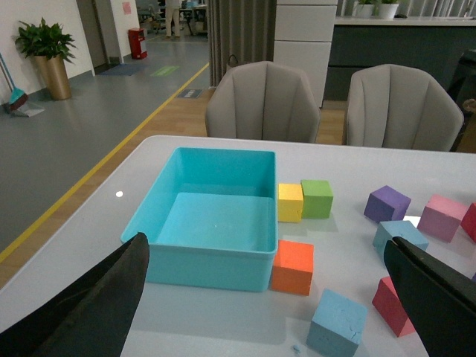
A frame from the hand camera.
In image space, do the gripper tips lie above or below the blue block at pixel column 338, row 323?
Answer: above
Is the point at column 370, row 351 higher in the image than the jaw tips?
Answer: no
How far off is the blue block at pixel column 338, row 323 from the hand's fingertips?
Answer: 330 mm
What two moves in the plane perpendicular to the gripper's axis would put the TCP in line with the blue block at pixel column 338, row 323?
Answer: right by 117 mm and down by 267 mm
